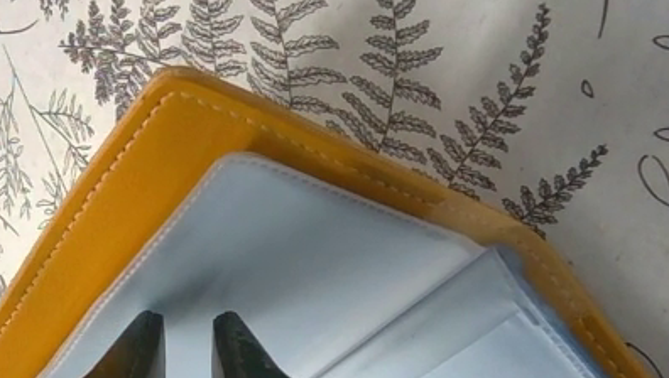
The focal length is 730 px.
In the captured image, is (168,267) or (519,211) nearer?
(168,267)

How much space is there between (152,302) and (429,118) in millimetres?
70

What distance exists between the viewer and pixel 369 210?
0.445ft

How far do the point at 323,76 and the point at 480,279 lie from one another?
0.059 meters

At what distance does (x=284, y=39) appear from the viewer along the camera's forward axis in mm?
179

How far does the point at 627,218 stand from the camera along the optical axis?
0.145 meters

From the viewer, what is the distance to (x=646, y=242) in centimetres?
14.4

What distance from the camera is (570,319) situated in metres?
0.146

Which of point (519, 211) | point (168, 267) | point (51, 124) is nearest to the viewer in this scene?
point (168, 267)

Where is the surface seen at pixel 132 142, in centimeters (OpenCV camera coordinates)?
(-3.2, -0.8, 11.4)

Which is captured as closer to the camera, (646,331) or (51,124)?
(646,331)

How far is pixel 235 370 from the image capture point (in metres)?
0.103

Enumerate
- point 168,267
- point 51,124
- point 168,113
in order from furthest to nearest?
point 51,124
point 168,267
point 168,113

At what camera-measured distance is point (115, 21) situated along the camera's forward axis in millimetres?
208

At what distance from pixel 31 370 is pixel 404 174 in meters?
0.087

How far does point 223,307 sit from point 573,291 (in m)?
0.067

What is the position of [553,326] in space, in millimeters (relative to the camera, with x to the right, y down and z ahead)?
(40, 26, 145)

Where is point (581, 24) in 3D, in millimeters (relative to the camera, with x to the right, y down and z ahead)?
(43, -29, 144)

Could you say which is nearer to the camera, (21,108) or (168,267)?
(168,267)

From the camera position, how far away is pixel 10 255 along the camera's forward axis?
10.12 inches

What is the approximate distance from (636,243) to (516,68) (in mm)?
39

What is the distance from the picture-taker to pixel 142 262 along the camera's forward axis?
131 millimetres

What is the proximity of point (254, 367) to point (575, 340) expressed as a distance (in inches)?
2.67
